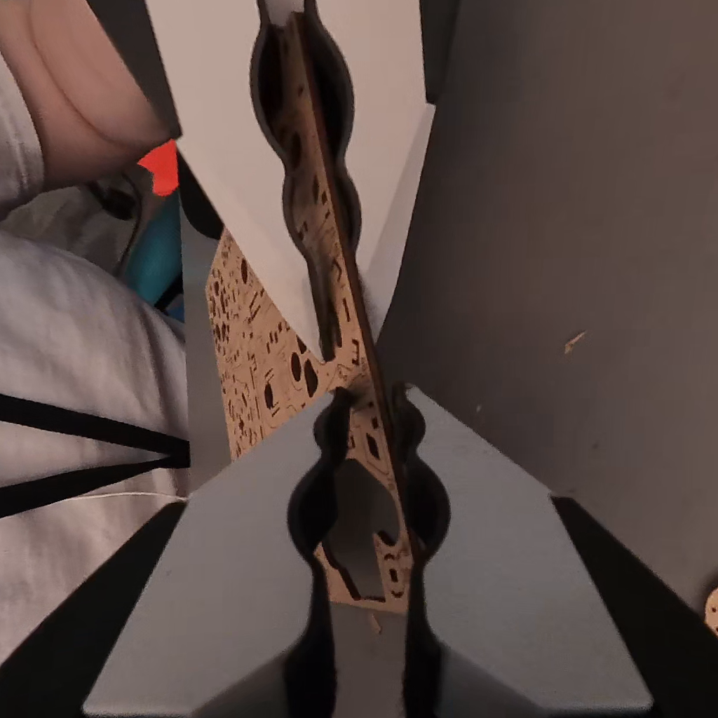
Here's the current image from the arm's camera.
The spot at pixel (x=152, y=635) further away than the sheet at (x=261, y=362)?
[A] Yes
[B] No
Answer:
B
In this image, which is closer: the spot at pixel (x=313, y=435) or the spot at pixel (x=202, y=285)?
[A] the spot at pixel (x=313, y=435)
[B] the spot at pixel (x=202, y=285)
Answer:
A
Give me the depth of the spot at pixel (x=628, y=8).
[A] 39.5 centimeters
[B] 177.1 centimeters
[C] 18.7 centimeters
[D] 83.6 centimeters
Answer:
C
how far away is the spot at pixel (x=184, y=585) from the camera in this shot
[A] 7.6 centimeters
[B] 3.5 centimeters
Answer:
A
Tell me the distance from the viewpoint to the spot at pixel (x=552, y=421).
[A] 34.8 centimeters
[B] 18.3 centimeters
Answer:
B
What's the camera depth reading for the spot at pixel (x=611, y=445)?
[A] 16.8 centimeters
[B] 11.8 centimeters
[C] 23.9 centimeters
[D] 34.0 centimeters
Answer:
A
Estimate the real-world distance between the sheet at (x=261, y=362) and the spot at pixel (x=313, y=435).
[A] 3.2 centimeters
[B] 6.1 centimeters
[C] 11.7 centimeters
[D] 1.7 centimeters
Answer:
C
